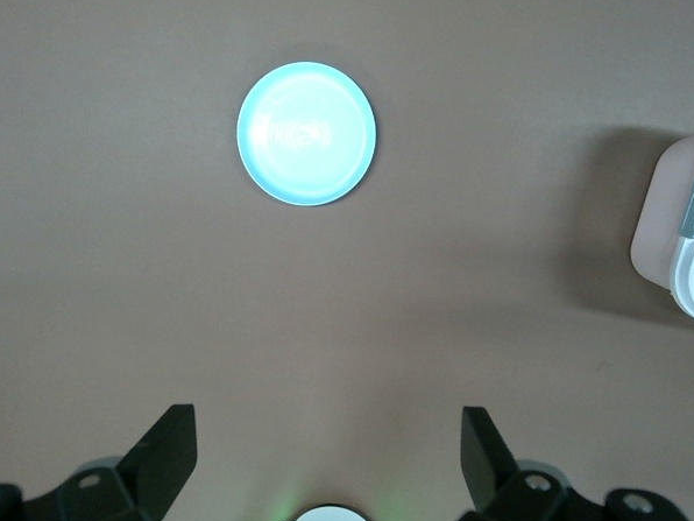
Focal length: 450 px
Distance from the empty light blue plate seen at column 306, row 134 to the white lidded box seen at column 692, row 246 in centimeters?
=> 46.9
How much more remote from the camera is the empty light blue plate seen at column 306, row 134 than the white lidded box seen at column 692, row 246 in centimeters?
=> 13.7
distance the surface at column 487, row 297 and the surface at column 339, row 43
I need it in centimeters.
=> 40.3
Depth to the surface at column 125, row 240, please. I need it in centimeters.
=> 65.7
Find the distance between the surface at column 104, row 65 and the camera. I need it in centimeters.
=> 61.3
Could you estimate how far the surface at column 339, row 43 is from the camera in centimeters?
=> 59.1
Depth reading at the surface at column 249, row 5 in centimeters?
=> 58.8
